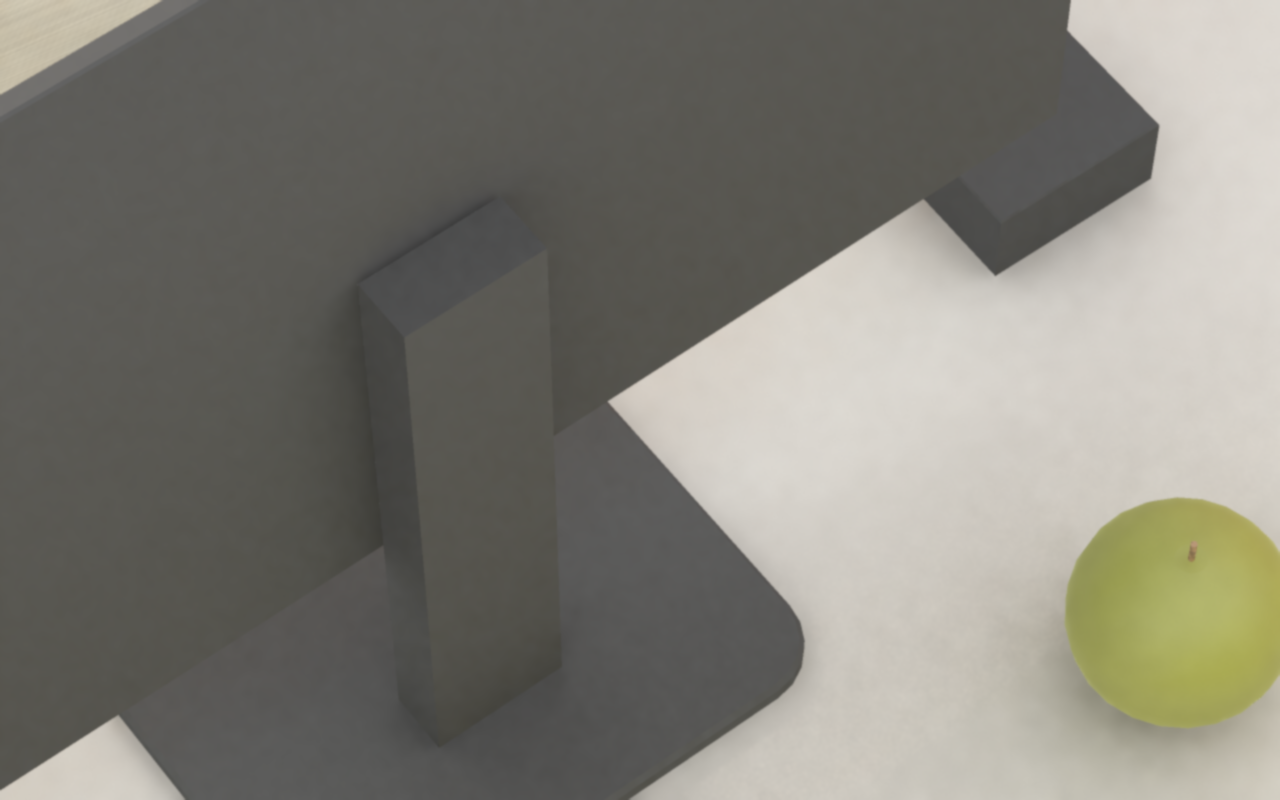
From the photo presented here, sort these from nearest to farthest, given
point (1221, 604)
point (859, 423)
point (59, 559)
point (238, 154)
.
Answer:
point (238, 154), point (59, 559), point (1221, 604), point (859, 423)

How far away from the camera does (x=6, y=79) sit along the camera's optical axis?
6.999 ft

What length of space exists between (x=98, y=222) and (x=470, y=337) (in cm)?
16.9

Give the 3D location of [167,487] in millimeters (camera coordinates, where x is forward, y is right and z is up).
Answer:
(1447, -149, -28)

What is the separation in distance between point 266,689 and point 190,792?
0.160 ft

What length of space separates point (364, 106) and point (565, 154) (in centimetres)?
11.3

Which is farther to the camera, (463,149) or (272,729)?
(272,729)

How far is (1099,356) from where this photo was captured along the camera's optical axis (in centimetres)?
174.8

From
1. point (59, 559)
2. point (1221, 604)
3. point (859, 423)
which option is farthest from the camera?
point (859, 423)

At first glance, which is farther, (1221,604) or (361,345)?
(1221,604)

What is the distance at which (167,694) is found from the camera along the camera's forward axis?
5.445 feet

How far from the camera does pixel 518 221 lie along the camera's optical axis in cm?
144.2

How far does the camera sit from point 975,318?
1.757 m

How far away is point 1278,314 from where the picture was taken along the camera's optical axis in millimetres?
1758

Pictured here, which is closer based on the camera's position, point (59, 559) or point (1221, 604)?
point (59, 559)

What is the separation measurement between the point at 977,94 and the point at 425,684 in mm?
284

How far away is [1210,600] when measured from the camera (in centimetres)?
160.5

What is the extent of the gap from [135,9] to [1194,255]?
596 millimetres

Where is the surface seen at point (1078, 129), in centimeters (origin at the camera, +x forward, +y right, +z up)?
(175.9, 16.8, 10.4)

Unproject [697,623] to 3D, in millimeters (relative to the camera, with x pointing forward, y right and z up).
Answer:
(1675, 21, -82)

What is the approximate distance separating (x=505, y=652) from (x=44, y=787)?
6.91 inches

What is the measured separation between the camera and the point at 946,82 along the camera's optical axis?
5.223 ft

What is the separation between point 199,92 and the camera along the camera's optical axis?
1301mm
